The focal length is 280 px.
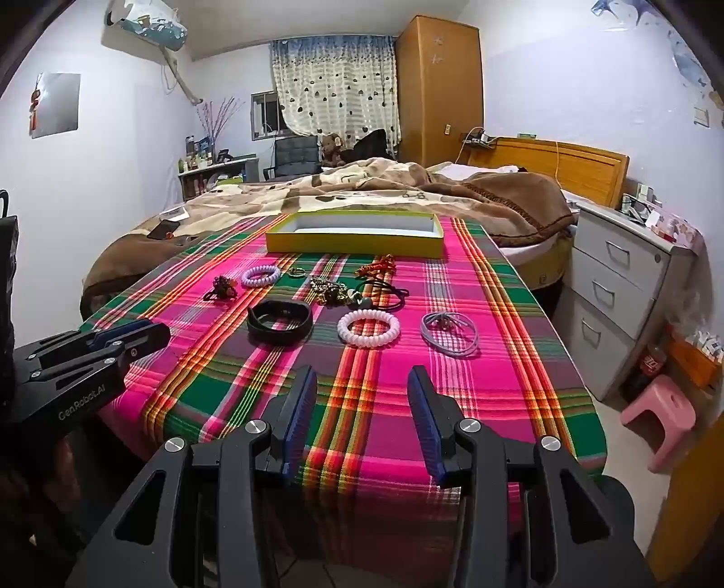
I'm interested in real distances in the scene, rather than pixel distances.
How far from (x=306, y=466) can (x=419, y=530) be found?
0.08 m

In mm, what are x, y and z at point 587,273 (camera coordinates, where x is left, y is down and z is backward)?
(-773, -100, -708)

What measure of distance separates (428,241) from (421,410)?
33.1 centimetres

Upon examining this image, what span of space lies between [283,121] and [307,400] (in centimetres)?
307.6

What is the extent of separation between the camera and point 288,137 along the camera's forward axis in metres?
2.45

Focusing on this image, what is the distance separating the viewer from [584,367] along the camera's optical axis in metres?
0.75

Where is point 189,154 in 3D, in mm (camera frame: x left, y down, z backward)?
(1736, -1515, -2152)

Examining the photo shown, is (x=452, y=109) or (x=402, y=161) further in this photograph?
(x=402, y=161)

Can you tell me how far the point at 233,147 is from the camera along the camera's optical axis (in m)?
2.40

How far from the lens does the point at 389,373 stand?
206 mm

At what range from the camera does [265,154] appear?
8.226 ft

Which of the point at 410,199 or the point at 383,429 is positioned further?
the point at 410,199

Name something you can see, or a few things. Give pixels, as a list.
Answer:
- red label [648, 369]

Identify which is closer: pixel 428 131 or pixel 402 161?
pixel 428 131

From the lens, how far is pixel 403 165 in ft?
5.04

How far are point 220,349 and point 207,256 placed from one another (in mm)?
290

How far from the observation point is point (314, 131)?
7.941 ft

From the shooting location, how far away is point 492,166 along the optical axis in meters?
1.72
